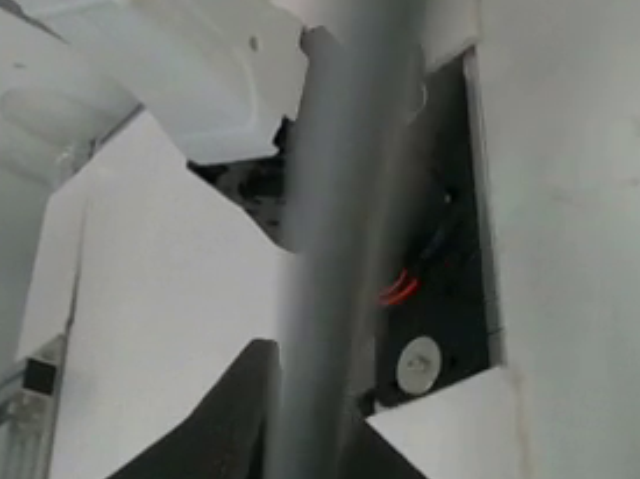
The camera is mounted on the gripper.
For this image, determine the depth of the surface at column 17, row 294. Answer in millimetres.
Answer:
1322 mm.
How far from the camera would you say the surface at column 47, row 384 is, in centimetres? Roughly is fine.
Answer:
84 cm.
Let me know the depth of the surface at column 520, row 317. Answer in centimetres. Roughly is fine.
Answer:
44 cm.
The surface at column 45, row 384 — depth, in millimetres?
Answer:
837 mm.
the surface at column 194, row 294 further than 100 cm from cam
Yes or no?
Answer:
No.
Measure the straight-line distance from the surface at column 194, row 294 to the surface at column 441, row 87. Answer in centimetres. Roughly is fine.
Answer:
26 cm.
